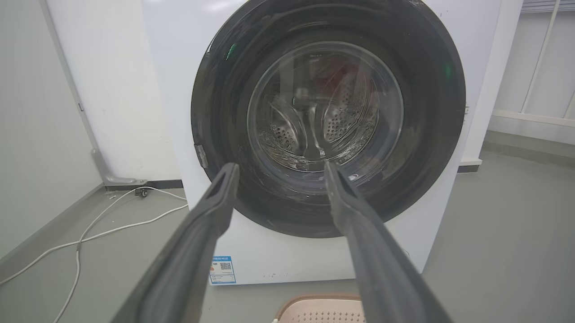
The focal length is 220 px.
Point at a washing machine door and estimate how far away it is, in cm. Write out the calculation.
Location: (431, 108)
Opposite edges: (191, 119), (463, 119)
Size in the image = 463 − 191 = 272 px
Actual size ≈ 48.7 cm
Distance from the camera = focal length × actual size ÷ size in the image = 220 × 48.7 ÷ 272 = 39.4 cm
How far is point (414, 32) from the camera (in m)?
0.335
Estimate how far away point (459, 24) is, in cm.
36.1
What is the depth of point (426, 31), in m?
0.331
